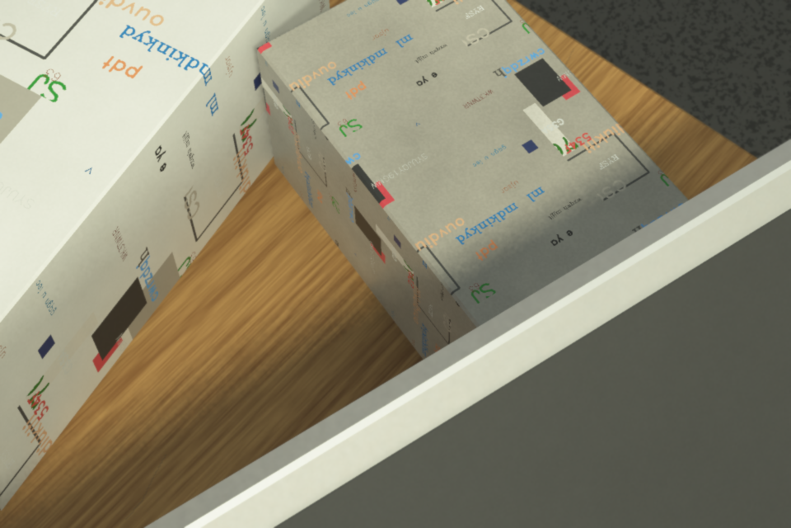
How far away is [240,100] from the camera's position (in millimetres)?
442

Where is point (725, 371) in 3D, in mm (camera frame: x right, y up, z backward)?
(65, -21, -285)

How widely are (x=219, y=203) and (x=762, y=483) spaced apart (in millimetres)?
220

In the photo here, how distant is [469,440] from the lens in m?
0.262

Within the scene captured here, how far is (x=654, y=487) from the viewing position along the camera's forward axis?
0.287m

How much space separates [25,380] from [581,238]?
0.158 metres

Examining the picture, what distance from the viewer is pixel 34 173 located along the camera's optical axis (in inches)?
15.59

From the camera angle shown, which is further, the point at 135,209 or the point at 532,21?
the point at 532,21

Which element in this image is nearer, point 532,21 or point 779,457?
point 779,457

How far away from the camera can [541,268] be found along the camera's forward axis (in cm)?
39.2

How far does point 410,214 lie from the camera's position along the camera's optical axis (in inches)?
15.77

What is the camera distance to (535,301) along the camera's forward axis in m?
0.264

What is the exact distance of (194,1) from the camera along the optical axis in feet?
1.392

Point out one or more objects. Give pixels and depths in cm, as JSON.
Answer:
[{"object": "box", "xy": [451, 157], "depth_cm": 40.9}]

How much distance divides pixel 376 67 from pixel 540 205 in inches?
2.61

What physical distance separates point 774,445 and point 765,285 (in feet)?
0.124

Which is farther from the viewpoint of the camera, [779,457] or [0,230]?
[0,230]

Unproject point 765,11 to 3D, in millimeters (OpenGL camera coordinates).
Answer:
(342, 234, -1343)
